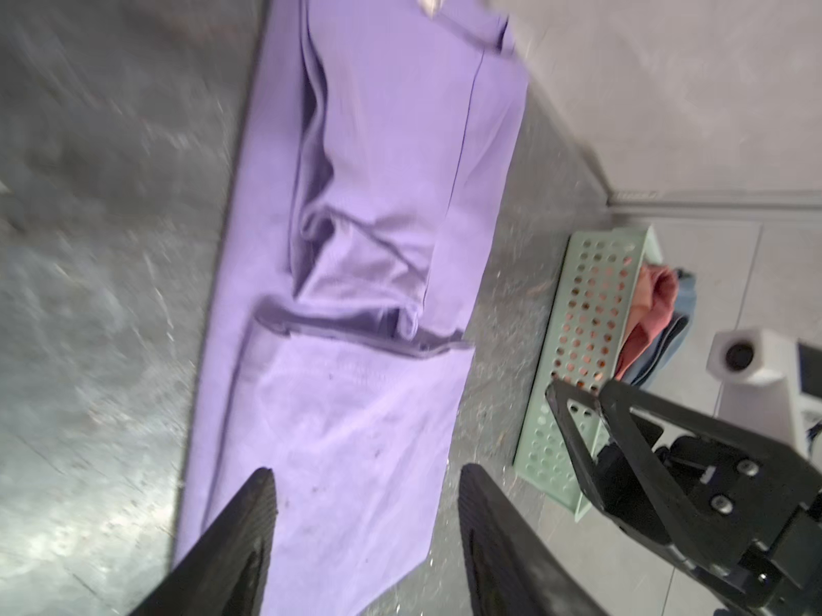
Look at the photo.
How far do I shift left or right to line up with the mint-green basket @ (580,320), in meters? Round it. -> right 0.27 metres
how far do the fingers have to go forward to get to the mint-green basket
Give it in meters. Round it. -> 0.31 metres
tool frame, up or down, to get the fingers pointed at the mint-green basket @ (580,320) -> down
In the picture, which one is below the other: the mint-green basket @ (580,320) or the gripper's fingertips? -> the gripper's fingertips
